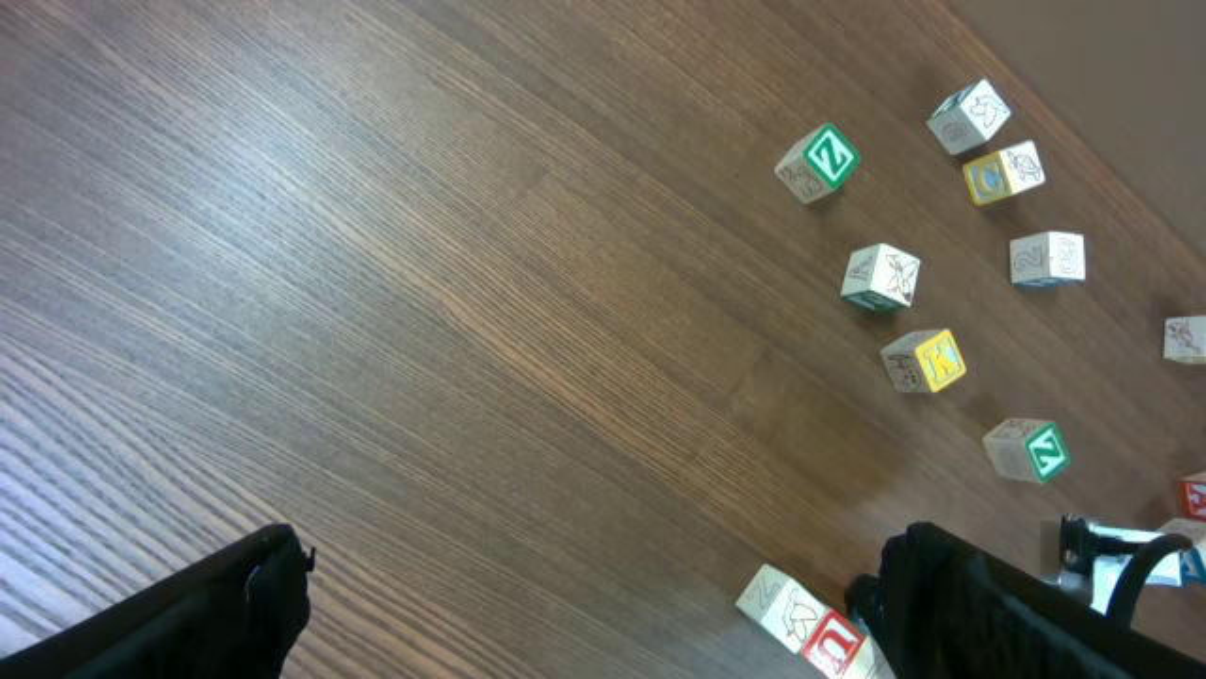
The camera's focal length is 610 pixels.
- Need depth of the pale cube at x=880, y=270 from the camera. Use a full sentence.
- The camera is separated from the pale cube at x=880, y=270 by 14.1 in.
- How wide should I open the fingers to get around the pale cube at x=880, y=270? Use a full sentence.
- The breadth of the pale cube at x=880, y=270 is about 1.5 in.
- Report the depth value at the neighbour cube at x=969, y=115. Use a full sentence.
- From where the picture was taken, the neighbour cube at x=969, y=115 is about 15.1 in away.
